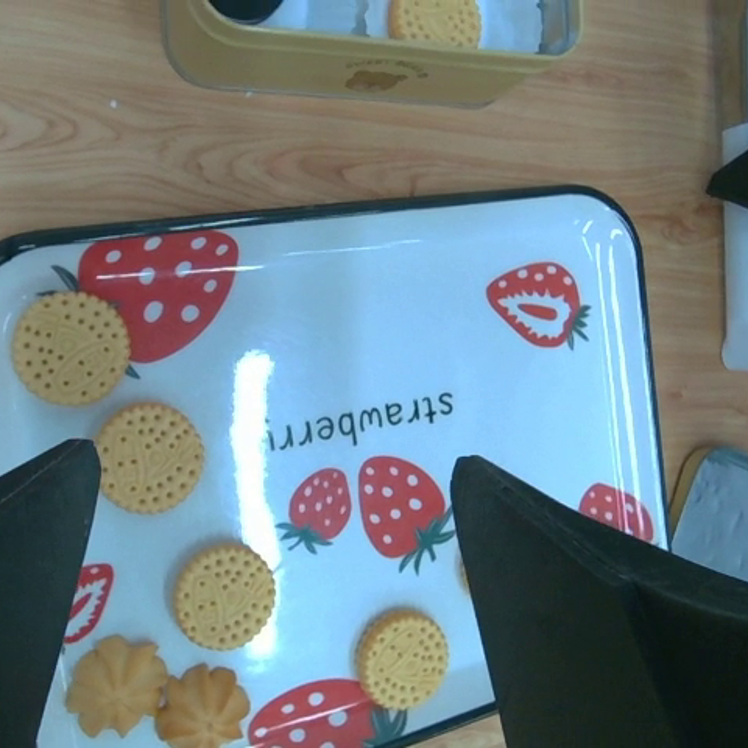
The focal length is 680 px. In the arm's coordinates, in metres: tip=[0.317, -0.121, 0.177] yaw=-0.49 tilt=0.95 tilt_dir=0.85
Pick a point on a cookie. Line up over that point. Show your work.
Cookie: pixel (72, 338)
Where the gripper would land: (167, 435)
Gap right in the image ≈ -0.040 m
Gap up in the image ≈ 0.040 m
Image right, in the arm's axes = (cos(yaw), sin(yaw)) = (cos(-0.49), sin(-0.49)) = (0.882, -0.471)
Image up, in the arm's axes = (-sin(yaw), cos(yaw)) = (0.471, 0.882)
Move = gap right × image right + gap up × image up = -0.040 × (0.882, -0.471) + 0.040 × (0.471, 0.882) = (-0.016, 0.054) m
Goal = tip + move = (0.317, -0.121) + (-0.016, 0.054) = (0.301, -0.067) m
Length of the move = √((-0.016)² + 0.054²) = 0.056 m
Lined up already (within 0.02 m)? 0.056 ≥ 0.02, so no
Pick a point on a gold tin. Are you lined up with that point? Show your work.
Gold tin: pixel (223, 53)
Where the gripper would land: (167, 435)
Gap right in the image ≈ 0.015 m
Gap up in the image ≈ 0.160 m
Image right, in the arm's axes = (cos(yaw), sin(yaw)) = (cos(-0.49), sin(-0.49)) = (0.882, -0.471)
Image up, in the arm's axes = (-sin(yaw), cos(yaw)) = (0.471, 0.882)
Move = gap right × image right + gap up × image up = 0.015 × (0.882, -0.471) + 0.160 × (0.471, 0.882) = (0.089, 0.134) m
Goal = tip + move = (0.317, -0.121) + (0.089, 0.134) = (0.406, 0.013) m
Length of the move = √(0.089² + 0.134²) = 0.161 m
Lined up (within 0.02 m)? 0.161 ≥ 0.02, so no
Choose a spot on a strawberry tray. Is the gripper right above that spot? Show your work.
Strawberry tray: pixel (376, 338)
Where the gripper would land: (167, 435)
Gap right in the image ≈ 0.103 m
Gap up in the image ≈ 0.048 m
Image right, in the arm's axes = (cos(yaw), sin(yaw)) = (cos(-0.49), sin(-0.49)) = (0.882, -0.471)
Image up, in the arm's axes = (-sin(yaw), cos(yaw)) = (0.471, 0.882)
Move = gap right × image right + gap up × image up = 0.103 × (0.882, -0.471) + 0.048 × (0.471, 0.882) = (0.113, -0.006) m
Goal = tip + move = (0.317, -0.121) + (0.113, -0.006) = (0.430, -0.127) m
Length of the move = √(0.113² + (-0.006)²) = 0.113 m
Lined up (within 0.02 m)? 0.113 ≥ 0.02, so no
